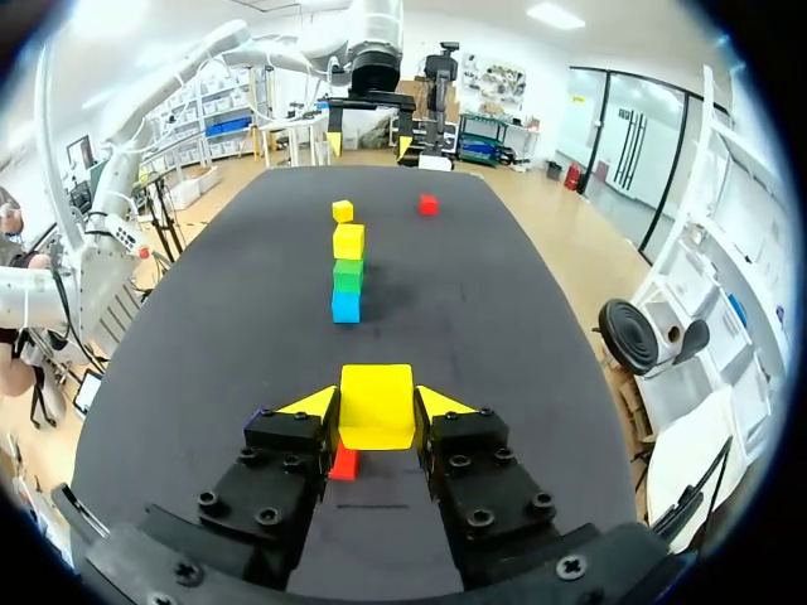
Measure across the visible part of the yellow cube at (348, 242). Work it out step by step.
Real size ≈ 4.1 cm
Opposite edges: (348, 223), (348, 259)
Size in pixels = 259 − 223 = 36 px
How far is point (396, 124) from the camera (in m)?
3.268
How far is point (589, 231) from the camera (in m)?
2.306
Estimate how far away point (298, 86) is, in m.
3.157
